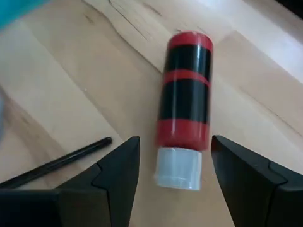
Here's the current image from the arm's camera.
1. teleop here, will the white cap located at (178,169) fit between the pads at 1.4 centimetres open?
no
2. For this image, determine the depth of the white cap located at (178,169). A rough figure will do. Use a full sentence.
The estimated depth of the white cap located at (178,169) from the camera is 11 centimetres.
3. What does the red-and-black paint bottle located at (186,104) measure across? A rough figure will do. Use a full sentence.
In reality, the red-and-black paint bottle located at (186,104) is 3 centimetres wide.
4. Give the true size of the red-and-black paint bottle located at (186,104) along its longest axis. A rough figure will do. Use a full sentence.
The physical length of the red-and-black paint bottle located at (186,104) comes to roughly 10 centimetres.
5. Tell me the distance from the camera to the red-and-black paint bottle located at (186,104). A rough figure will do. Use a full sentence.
Looking through the camera, the red-and-black paint bottle located at (186,104) is about 12 centimetres away.
